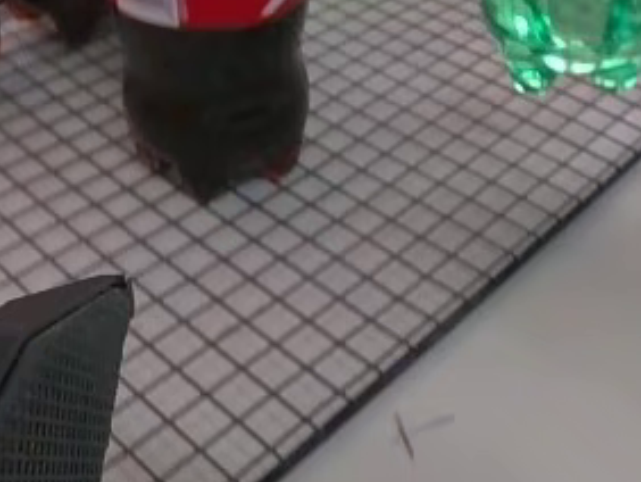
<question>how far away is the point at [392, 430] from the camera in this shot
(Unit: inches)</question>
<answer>9.2 inches</answer>
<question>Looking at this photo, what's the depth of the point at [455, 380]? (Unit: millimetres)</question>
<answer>245 millimetres</answer>
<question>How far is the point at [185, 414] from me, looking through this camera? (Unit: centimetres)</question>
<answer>23.6 centimetres</answer>
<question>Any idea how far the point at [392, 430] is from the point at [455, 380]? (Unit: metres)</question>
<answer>0.024 metres</answer>
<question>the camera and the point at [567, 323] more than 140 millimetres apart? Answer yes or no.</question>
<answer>Yes</answer>
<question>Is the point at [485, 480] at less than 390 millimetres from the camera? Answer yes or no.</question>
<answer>Yes</answer>
